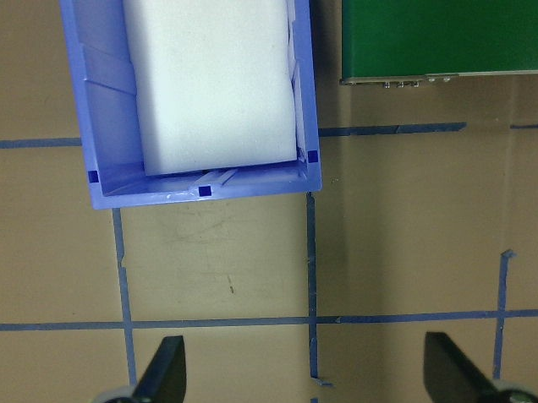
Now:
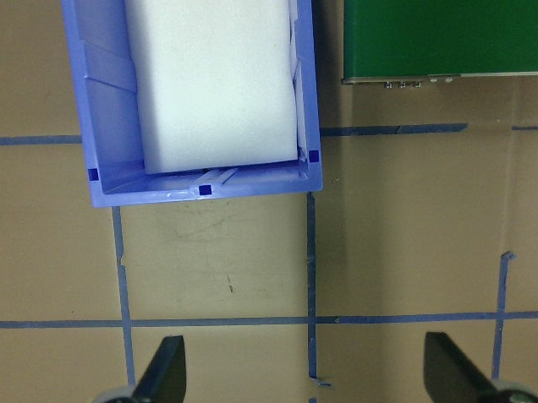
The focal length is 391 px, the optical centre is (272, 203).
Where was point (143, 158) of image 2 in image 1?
[143, 160]
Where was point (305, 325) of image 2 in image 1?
[306, 325]
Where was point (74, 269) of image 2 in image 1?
[74, 271]
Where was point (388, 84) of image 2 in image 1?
[387, 84]
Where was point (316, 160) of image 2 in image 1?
[315, 160]
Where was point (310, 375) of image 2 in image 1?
[312, 375]
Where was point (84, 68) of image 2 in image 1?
[83, 70]
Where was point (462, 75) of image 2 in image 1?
[460, 74]
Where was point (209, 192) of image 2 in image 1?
[209, 193]
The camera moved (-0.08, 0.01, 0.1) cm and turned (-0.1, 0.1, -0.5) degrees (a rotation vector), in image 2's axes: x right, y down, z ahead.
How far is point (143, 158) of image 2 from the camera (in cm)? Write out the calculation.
Same point in image 1: (143, 160)
Lens distortion: small
With the camera's turn undone = (143, 160) rotated by (0.1, -0.1, 0.5) degrees = (143, 158)
Shift in x = 143 - 143 = 0 px, too small to triangulate
Depth ≈ 43.5 cm
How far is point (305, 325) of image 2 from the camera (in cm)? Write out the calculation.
Same point in image 1: (306, 325)
Lens distortion: small
With the camera's turn undone = (306, 325) rotated by (0.1, -0.1, 0.5) degrees = (304, 325)
Shift in x = 304 - 305 = -1 px, too small to triangulate
Depth ≈ 50.7 cm
